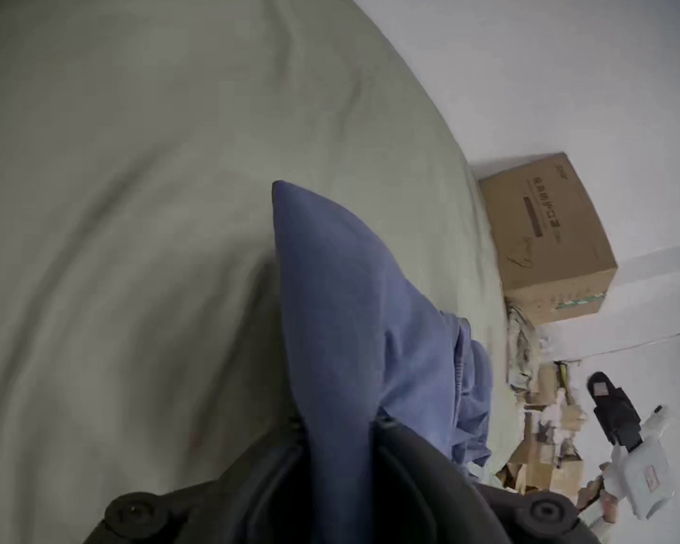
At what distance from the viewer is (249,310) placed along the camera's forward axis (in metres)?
0.129

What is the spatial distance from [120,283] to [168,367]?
39 mm

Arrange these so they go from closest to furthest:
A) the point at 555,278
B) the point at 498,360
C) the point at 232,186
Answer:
the point at 232,186
the point at 498,360
the point at 555,278

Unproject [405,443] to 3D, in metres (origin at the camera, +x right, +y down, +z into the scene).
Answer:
(0.020, 0.053, 0.071)

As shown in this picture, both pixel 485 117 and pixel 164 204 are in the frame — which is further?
pixel 485 117

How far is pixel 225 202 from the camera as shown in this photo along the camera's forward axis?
5.24 inches

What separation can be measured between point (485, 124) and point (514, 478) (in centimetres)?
175.5

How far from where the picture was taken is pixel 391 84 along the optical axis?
467mm

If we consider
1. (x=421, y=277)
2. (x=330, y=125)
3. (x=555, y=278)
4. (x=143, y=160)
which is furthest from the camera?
(x=555, y=278)

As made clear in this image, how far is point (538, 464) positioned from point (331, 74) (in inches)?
83.60

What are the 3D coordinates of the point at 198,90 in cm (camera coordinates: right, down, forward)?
(-8.7, -11.5, 13.0)

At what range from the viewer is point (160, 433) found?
0.080 m

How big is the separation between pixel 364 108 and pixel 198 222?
0.284 metres

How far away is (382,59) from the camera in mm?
499

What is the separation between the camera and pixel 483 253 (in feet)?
2.339

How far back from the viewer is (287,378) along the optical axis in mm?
135

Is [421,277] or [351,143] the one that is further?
[421,277]

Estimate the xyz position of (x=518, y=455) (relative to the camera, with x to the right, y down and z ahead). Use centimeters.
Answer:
(92.9, 92.4, 97.3)

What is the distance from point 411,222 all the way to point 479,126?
3.130 ft

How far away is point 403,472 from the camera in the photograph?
60 millimetres

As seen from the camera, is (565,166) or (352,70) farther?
(565,166)

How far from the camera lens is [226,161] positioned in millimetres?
139

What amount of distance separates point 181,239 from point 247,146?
0.257 ft
